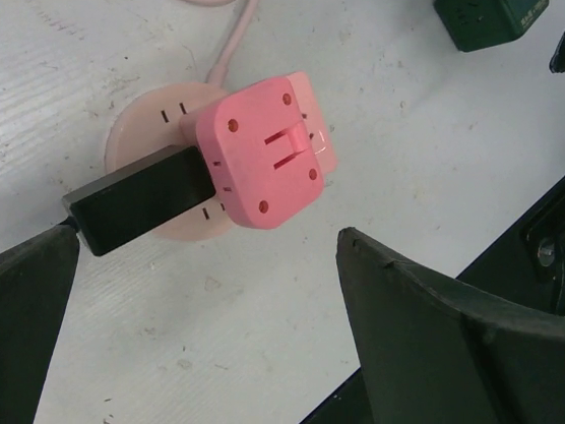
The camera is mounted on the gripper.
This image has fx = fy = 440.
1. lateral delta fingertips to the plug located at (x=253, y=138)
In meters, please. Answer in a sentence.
Compared with the fingertips, the plug located at (x=253, y=138) sits off to the side by 0.019 m right.
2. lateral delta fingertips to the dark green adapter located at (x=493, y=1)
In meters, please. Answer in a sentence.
Compared with the fingertips, the dark green adapter located at (x=493, y=1) sits off to the side by 0.220 m right.
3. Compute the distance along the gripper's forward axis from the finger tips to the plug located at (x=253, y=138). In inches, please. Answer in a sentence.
The forward offset of the plug located at (x=253, y=138) from the gripper's fingertips along the gripper's axis is 2.4 in.
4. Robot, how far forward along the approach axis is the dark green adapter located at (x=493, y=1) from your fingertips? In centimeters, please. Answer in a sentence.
Depth-wise, along the approach, the dark green adapter located at (x=493, y=1) lies in front of the fingers by 25.5 cm.
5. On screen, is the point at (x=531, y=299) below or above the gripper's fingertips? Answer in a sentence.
In the photo, the point at (x=531, y=299) is below the gripper's fingertips.
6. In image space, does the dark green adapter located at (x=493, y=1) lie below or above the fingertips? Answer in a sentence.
In the image, the dark green adapter located at (x=493, y=1) is above the fingertips.
